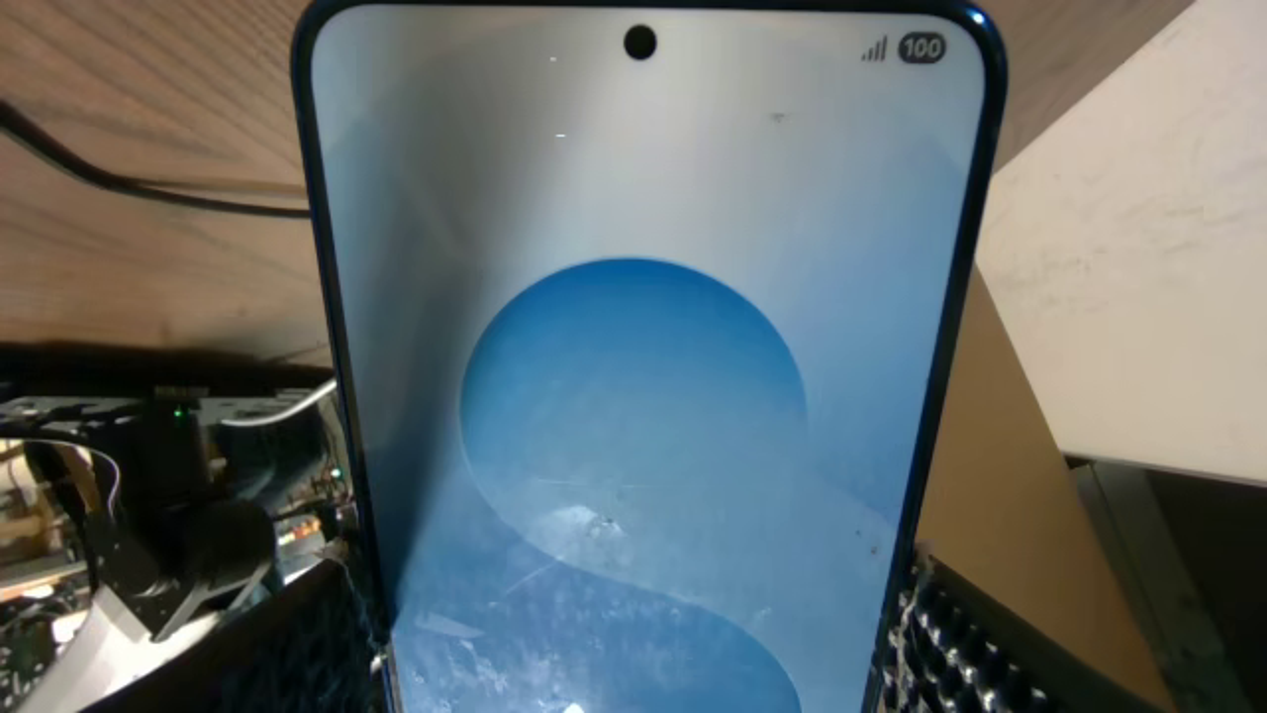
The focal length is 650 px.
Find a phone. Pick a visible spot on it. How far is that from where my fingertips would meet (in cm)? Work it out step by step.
Where the fingertips would meet: pixel (632, 585), depth ≈ 9.5 cm
Phone: pixel (648, 197), depth ≈ 7.4 cm
Ahead = object depth - fingertip depth = 7.4 - 9.5 = -2.1 cm
Right of the fingertips ≈ 0.2 cm
Down from the fingertips ≈ -5.2 cm
Total distance = √(ahead² + right² + down²) = √((-2.1)² + 0.2² + (-5.2)²) = 5.6 cm
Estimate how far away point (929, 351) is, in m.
0.078
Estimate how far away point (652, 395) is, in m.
0.081
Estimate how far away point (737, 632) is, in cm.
9.4
